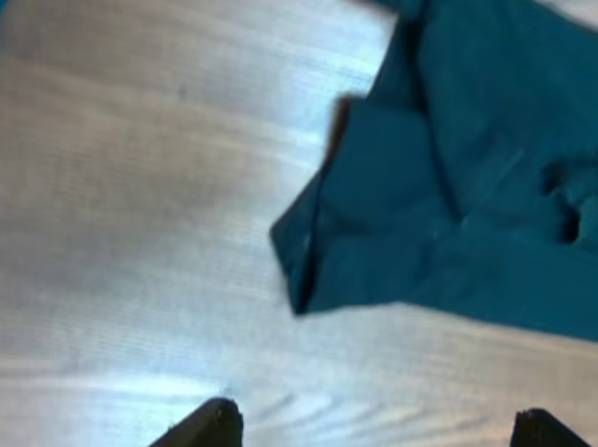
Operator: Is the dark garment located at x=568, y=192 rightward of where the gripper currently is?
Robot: Yes
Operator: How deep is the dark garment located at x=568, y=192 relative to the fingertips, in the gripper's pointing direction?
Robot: 0.251 metres
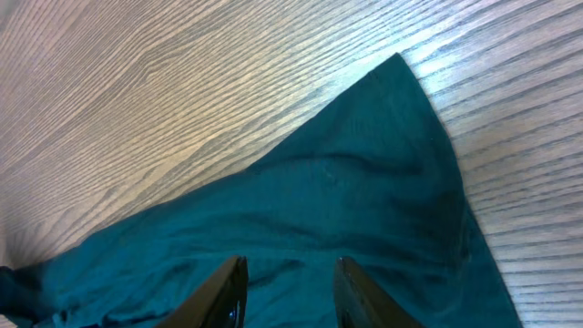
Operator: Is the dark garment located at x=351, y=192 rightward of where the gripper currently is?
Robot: Yes
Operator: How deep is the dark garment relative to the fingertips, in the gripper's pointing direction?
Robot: 0.105 metres
